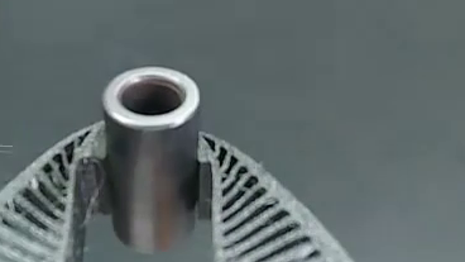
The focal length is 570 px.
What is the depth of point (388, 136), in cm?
27.1
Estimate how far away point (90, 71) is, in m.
0.249
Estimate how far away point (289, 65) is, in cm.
27.6
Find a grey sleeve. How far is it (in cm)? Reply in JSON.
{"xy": [148, 147], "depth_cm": 11.3}
